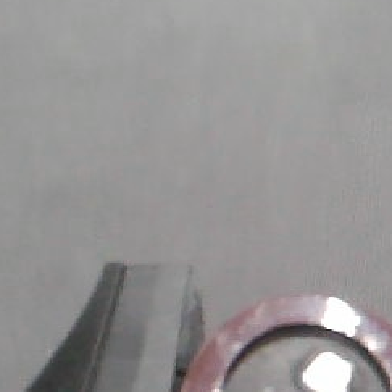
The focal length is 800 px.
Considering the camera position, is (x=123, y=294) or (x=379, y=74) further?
(x=379, y=74)

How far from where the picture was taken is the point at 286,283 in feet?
1.623

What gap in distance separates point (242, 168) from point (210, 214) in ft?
0.156

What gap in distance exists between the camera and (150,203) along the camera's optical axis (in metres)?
0.545

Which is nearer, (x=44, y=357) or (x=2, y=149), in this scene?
(x=44, y=357)

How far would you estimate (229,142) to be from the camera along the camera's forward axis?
1.912ft

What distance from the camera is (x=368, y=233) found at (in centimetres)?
51.9

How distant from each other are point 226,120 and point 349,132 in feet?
0.305

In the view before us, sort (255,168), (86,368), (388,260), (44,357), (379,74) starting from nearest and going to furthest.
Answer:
(86,368) → (44,357) → (388,260) → (255,168) → (379,74)

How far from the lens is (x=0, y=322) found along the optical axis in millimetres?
487

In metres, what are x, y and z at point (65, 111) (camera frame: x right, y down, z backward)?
(-0.097, -0.063, -0.611)

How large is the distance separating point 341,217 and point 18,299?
20.6 centimetres

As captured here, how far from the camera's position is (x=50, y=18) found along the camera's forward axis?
2.282 feet

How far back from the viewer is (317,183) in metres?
0.552

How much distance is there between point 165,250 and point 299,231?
0.285 feet

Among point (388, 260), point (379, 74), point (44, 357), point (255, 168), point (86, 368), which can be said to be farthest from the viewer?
point (379, 74)

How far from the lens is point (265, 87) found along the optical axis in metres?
0.625

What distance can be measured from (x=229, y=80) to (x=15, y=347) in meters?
0.268

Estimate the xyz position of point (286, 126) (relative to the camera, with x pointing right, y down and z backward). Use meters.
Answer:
(0.067, -0.051, -0.593)

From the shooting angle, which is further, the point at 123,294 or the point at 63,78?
the point at 63,78

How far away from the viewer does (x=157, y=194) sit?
0.550m

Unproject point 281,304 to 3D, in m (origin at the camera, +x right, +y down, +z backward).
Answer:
(0.011, 0.013, -0.100)

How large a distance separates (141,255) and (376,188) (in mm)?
167
